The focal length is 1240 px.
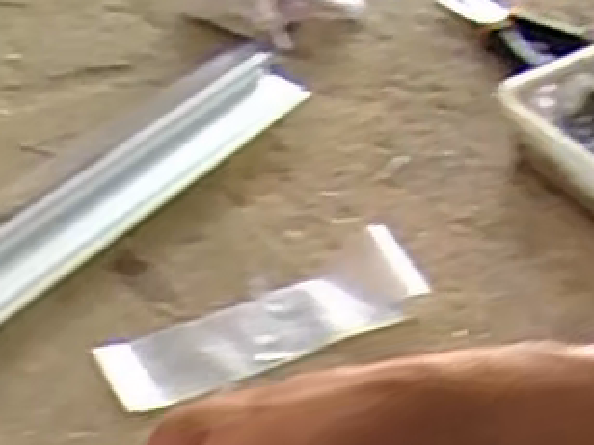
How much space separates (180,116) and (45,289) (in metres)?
0.183

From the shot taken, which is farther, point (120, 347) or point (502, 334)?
point (502, 334)

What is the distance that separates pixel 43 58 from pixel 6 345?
0.309m

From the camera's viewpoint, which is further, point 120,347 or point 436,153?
point 436,153

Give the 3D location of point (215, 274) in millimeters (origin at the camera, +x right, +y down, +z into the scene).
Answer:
(-51, 32, 779)

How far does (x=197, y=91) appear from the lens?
2.875ft

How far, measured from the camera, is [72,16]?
99.7 centimetres

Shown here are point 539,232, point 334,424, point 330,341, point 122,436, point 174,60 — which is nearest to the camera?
point 334,424

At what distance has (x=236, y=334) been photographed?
2.427 feet

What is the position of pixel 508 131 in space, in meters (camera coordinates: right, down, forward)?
(0.160, -0.069, 0.941)

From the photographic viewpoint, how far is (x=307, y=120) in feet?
2.984

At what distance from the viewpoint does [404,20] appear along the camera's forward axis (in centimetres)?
103.4

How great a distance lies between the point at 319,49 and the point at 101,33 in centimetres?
17.6

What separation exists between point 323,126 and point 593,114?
19.6cm

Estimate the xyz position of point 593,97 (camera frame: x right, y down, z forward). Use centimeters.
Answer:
(21.8, -9.3, 91.7)

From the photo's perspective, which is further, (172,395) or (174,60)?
(174,60)

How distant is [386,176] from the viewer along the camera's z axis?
88.4 centimetres

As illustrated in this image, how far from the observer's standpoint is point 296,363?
73.3 centimetres

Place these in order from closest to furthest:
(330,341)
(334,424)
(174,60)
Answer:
(334,424)
(330,341)
(174,60)

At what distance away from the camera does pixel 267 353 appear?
2.398ft

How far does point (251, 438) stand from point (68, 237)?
1.040 feet

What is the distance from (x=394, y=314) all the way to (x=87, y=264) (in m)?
0.187

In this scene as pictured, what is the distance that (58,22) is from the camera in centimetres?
98.4
